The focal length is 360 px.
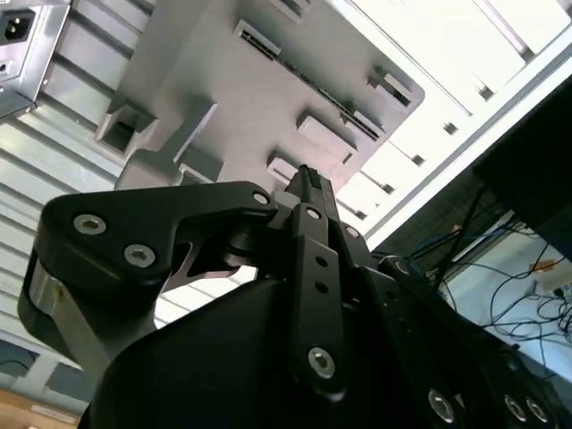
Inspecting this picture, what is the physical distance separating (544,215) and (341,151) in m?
0.904

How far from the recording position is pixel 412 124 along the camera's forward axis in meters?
0.320

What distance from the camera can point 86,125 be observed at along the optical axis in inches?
12.82

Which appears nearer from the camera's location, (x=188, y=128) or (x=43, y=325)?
(x=43, y=325)

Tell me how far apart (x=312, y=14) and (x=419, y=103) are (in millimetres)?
115

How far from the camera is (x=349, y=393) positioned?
6.8cm

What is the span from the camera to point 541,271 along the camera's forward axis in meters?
1.276

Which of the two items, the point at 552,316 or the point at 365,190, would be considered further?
the point at 552,316

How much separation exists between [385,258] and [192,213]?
68mm

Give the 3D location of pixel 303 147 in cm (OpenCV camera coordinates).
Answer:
(1.7, -5.9, 32.6)

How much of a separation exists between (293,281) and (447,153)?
0.300 m

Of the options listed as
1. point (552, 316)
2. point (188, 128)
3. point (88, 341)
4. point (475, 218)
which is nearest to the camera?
point (88, 341)

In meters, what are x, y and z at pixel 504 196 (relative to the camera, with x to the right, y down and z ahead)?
(0.690, -0.049, 1.103)

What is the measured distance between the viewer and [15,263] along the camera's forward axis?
0.415m

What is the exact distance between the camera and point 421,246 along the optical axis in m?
1.396

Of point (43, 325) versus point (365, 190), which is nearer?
point (43, 325)

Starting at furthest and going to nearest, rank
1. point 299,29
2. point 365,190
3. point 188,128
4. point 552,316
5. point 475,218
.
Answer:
1. point 552,316
2. point 475,218
3. point 365,190
4. point 299,29
5. point 188,128

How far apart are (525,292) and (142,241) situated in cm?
160.6

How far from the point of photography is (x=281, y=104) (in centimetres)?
30.5

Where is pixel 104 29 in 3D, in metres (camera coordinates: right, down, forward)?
(-0.146, -0.147, 0.283)

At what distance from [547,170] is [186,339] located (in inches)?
47.49

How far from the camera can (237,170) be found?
34.0 centimetres

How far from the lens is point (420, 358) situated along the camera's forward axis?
0.077 metres
